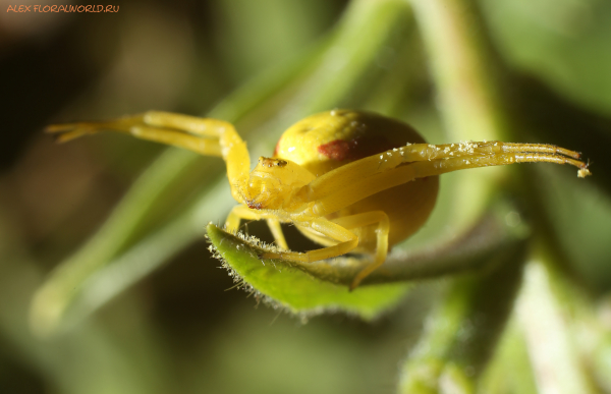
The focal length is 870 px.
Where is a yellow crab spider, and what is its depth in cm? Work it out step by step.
Location: (332, 175)
Endpoints: (47, 130), (585, 175)
Apparent size = √((585 - 47)² + (175 - 130)²) = 540 px
Real size ≈ 2.3 cm
Distance = focal length · real size / apparent size = 870 · 2.3 / 540 = 3.7 cm
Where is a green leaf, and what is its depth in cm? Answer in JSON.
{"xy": [296, 280], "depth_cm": 3.6}
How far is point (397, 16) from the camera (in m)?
0.053
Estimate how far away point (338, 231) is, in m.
0.037
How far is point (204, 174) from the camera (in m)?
0.053
